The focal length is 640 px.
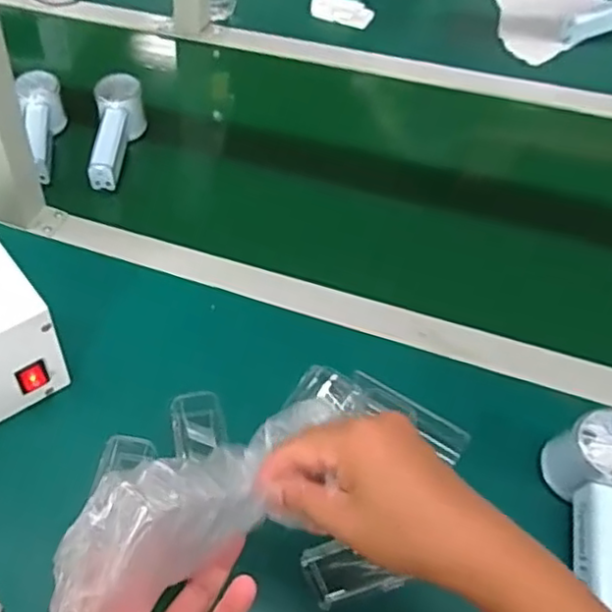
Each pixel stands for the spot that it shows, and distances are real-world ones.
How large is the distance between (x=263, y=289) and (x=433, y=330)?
0.526 ft

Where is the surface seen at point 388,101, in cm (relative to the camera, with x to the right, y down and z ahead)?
(11.9, -33.3, 116.0)

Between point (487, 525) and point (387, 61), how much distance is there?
868 millimetres

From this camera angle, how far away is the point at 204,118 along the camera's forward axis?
3.551 feet

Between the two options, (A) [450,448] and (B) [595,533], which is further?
(A) [450,448]

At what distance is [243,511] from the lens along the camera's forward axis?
376mm

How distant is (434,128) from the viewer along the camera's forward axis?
117.8cm

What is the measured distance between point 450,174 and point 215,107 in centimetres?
42.3

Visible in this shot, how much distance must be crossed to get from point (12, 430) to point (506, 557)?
1.272 feet

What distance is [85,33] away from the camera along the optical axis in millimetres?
1201

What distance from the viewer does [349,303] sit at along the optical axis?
63.5 centimetres

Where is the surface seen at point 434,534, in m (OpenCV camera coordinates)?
(0.059, 0.114, 0.327)

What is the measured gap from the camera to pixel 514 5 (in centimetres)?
111.1

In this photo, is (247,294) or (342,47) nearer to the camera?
(247,294)

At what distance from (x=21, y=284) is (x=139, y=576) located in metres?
0.240

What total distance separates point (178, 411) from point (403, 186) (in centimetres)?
83.2

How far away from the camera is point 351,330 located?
2.077 feet

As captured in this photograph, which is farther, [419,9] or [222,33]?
[419,9]

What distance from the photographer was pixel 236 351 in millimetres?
622

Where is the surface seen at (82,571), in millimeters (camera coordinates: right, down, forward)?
(-127, 150, 333)

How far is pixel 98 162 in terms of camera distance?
702mm

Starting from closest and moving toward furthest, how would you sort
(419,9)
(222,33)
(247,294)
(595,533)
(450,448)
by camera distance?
(595,533) < (450,448) < (247,294) < (222,33) < (419,9)

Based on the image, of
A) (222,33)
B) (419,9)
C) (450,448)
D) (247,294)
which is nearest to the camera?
(450,448)
